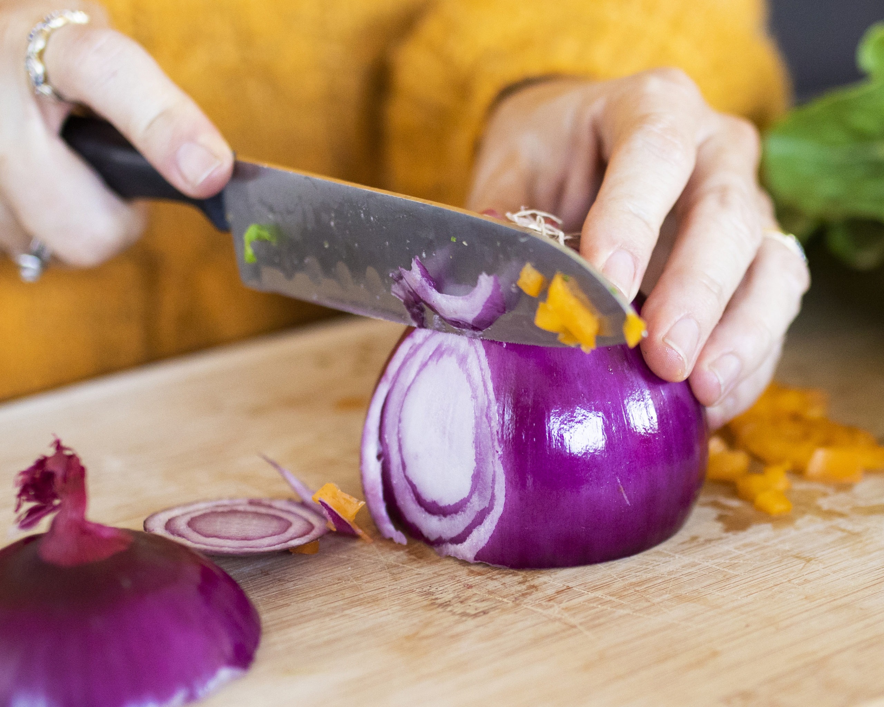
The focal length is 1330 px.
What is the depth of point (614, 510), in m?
0.30
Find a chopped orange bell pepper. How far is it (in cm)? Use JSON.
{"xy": [567, 314], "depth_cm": 28.4}
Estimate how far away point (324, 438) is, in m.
0.38
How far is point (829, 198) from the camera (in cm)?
45.7
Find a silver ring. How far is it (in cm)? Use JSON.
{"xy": [40, 48], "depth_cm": 35.6}
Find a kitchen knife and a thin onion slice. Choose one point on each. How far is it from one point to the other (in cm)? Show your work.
Kitchen knife: at (362, 240), depth ~ 32.0 cm
Thin onion slice: at (240, 525), depth ~ 30.8 cm
Difference across the image ~ 7.3 cm
Depth difference = 32.0 - 30.8 = 1.2 cm
Straight-line distance = sqrt(difference across the image**2 + depth difference**2) = sqrt(7.3**2 + 1.2**2) = 7.4 cm
